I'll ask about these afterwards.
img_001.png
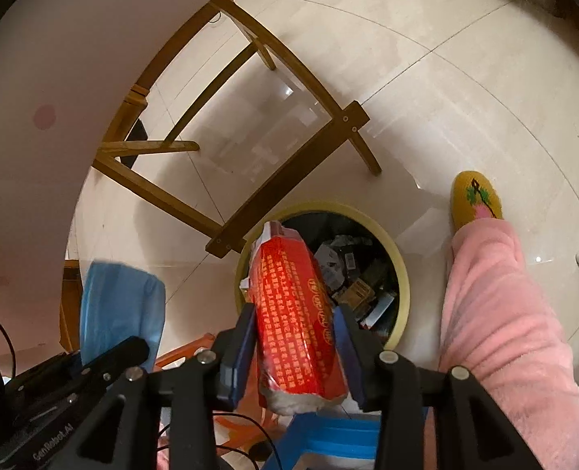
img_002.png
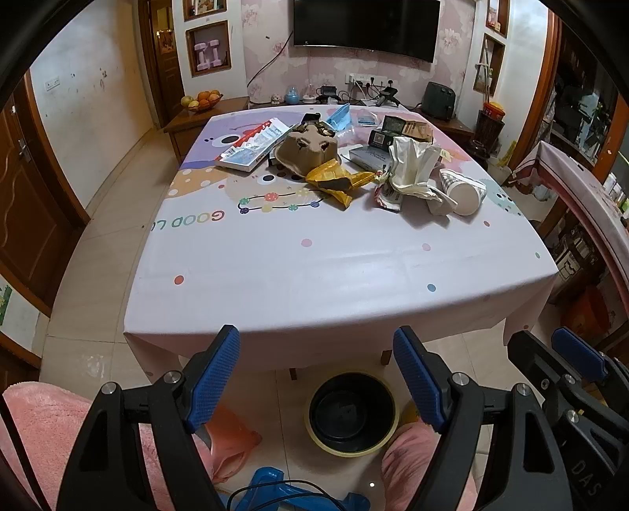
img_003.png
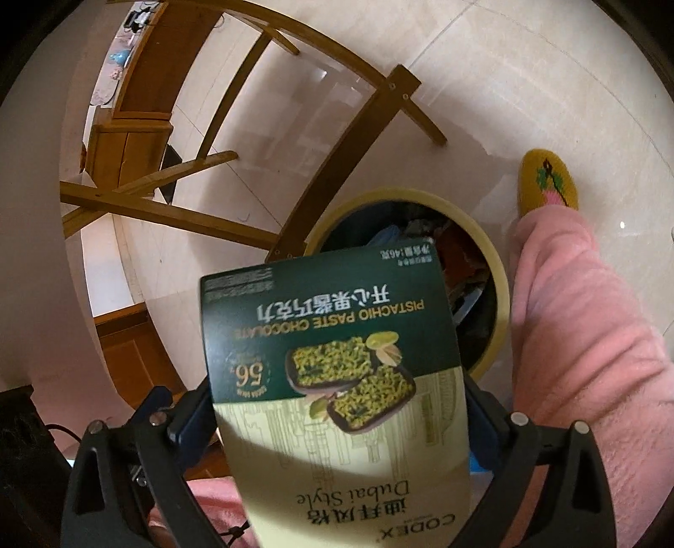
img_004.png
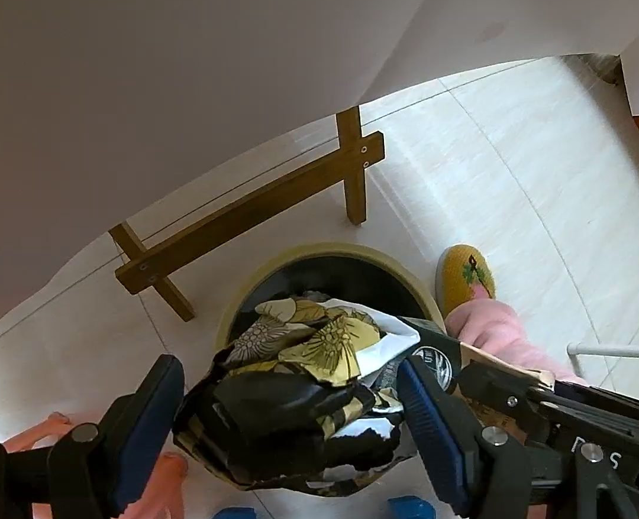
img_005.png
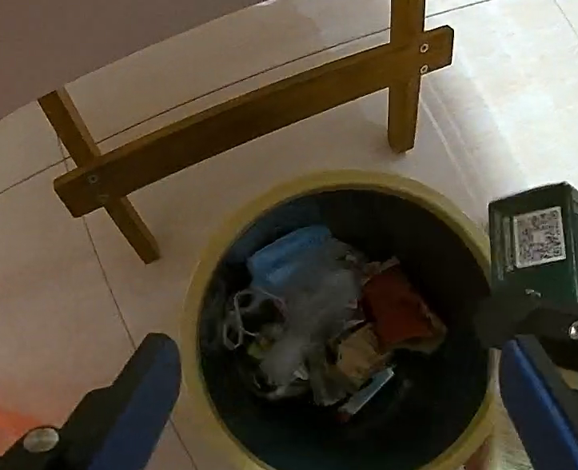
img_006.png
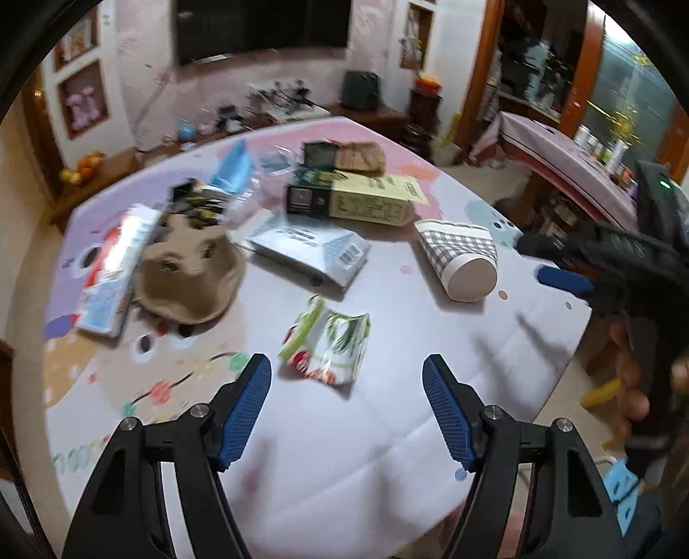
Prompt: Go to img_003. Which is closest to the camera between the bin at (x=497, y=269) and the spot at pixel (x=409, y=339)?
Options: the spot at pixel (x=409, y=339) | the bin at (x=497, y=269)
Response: the spot at pixel (x=409, y=339)

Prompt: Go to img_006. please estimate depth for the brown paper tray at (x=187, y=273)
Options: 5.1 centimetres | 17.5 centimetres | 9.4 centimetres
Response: 17.5 centimetres

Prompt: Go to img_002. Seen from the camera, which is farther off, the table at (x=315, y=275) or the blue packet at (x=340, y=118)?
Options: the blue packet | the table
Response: the blue packet

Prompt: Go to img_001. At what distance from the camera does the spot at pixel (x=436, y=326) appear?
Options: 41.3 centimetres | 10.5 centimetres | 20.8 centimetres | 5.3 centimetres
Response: 41.3 centimetres

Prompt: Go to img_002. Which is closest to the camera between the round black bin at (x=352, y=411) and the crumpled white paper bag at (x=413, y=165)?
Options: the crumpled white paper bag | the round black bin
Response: the crumpled white paper bag

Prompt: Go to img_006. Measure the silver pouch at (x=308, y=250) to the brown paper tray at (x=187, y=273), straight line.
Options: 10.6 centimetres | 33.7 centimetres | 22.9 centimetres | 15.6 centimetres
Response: 10.6 centimetres

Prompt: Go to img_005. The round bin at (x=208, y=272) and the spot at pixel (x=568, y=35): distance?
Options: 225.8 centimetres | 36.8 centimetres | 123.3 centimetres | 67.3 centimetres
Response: 67.3 centimetres

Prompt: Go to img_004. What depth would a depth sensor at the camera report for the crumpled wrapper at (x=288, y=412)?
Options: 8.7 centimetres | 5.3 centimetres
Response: 8.7 centimetres

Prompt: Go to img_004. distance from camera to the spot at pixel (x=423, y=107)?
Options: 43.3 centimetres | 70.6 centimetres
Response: 70.6 centimetres

